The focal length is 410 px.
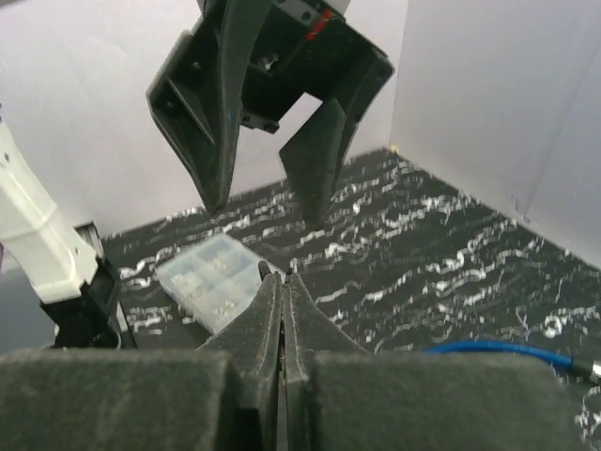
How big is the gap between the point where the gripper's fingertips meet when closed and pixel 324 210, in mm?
132

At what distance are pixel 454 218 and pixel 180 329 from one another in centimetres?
54.6

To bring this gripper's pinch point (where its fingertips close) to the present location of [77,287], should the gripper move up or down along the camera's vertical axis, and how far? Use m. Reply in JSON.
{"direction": "down", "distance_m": 0.048}

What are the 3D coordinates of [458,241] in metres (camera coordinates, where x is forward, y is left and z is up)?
(0.747, -0.287, -0.028)

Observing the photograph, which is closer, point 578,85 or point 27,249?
point 27,249

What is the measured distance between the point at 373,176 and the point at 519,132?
0.301 meters

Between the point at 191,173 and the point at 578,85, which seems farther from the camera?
the point at 578,85

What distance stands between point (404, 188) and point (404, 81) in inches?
10.43

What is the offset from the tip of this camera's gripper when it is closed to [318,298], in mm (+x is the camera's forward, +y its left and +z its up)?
(484, -40, -94)

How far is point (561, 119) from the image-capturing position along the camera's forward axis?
68.8cm

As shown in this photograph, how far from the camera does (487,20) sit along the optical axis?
2.422 feet

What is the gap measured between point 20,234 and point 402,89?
0.847 m

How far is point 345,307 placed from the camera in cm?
61.7

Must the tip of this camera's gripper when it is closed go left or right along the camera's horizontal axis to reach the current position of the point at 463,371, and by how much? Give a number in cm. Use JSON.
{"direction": "right", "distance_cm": 2.6}

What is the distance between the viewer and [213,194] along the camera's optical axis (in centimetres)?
21.0

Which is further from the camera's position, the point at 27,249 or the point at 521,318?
the point at 521,318

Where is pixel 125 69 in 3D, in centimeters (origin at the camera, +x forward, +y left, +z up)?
(66.8, 29.2, 26.1)

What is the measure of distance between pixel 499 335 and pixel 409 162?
1.672 ft

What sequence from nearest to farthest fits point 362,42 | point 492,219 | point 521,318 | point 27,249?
point 362,42
point 27,249
point 521,318
point 492,219

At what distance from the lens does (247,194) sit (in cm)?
87.1

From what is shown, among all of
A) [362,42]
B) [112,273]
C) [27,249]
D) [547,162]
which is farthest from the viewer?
[547,162]

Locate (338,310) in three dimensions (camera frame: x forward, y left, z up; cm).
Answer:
(61.2, -5.6, -12.7)

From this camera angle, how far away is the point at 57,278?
16.64 inches

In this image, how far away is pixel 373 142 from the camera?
41.19 inches

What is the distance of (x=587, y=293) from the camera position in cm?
64.3

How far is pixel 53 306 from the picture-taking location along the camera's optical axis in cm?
43.7

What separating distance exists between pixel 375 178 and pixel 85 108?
59.1 cm
